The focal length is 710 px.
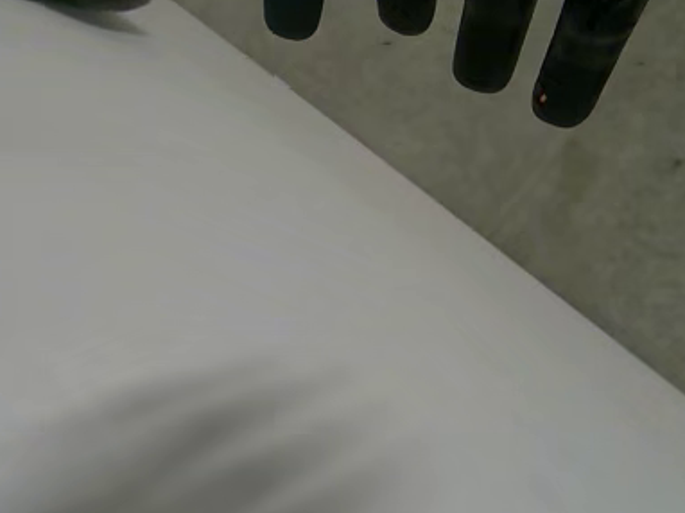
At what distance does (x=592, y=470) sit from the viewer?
0.41m

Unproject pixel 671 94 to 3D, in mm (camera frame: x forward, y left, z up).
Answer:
(636, -278, 138)

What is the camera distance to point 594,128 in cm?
67.0

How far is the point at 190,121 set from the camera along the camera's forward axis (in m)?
0.54

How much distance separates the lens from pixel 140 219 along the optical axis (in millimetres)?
367

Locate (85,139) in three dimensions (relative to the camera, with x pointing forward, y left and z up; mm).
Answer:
(410, 153, 70)

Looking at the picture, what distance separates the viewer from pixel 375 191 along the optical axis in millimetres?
651

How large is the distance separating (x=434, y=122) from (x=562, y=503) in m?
0.47

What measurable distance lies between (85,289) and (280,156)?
12.41 inches

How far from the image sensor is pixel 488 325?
51.2 cm

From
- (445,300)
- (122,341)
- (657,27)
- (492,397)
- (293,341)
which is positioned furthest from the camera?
(657,27)

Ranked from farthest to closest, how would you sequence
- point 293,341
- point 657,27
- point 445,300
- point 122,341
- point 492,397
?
point 657,27
point 445,300
point 492,397
point 293,341
point 122,341

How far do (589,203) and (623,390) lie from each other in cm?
19.1

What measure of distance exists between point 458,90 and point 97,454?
1.947ft

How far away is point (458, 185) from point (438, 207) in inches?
1.20

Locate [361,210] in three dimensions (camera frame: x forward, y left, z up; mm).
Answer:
(578, -14, 37)

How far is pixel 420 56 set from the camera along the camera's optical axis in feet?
2.47

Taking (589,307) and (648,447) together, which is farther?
(589,307)

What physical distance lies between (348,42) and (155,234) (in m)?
0.50

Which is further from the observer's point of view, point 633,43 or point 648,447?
point 633,43

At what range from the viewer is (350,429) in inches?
12.19

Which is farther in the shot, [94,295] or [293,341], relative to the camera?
[293,341]

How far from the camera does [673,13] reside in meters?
0.63
